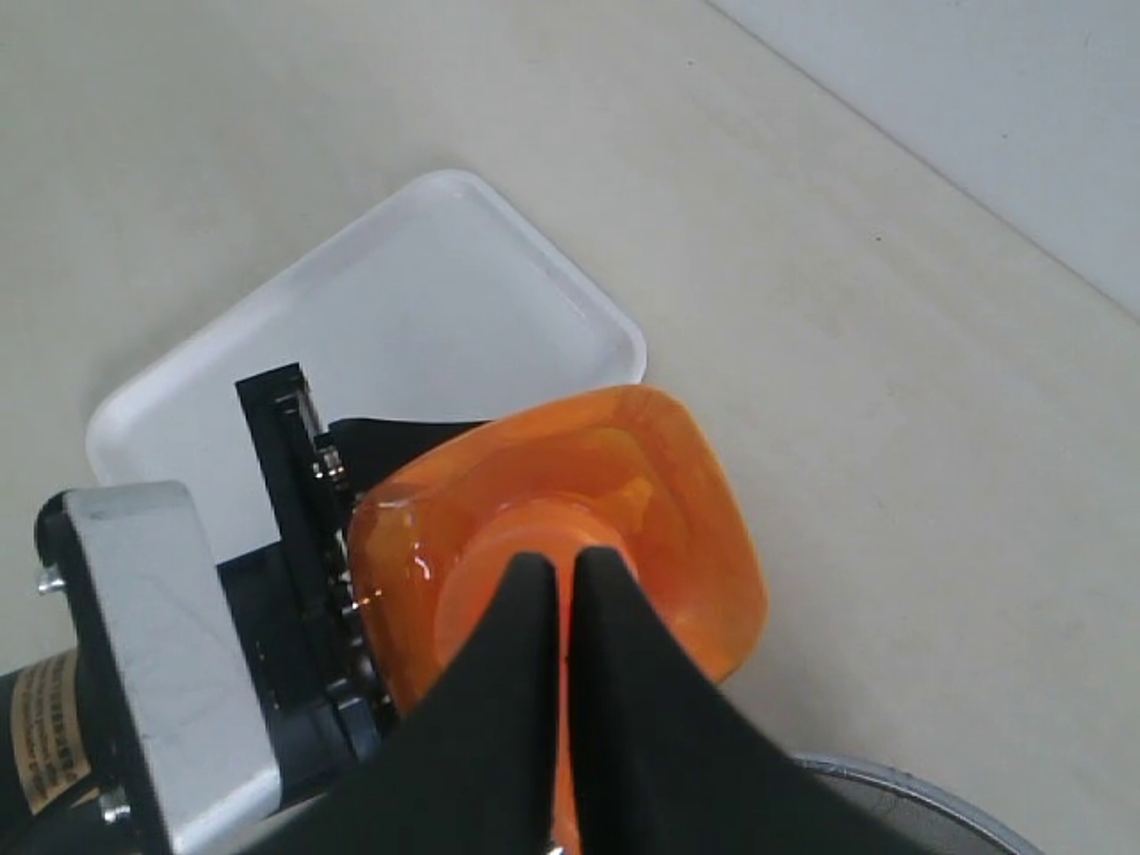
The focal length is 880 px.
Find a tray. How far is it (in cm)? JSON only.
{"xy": [426, 303], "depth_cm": 44.3}
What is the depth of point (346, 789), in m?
0.067
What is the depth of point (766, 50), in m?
0.471
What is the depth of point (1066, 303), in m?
0.380
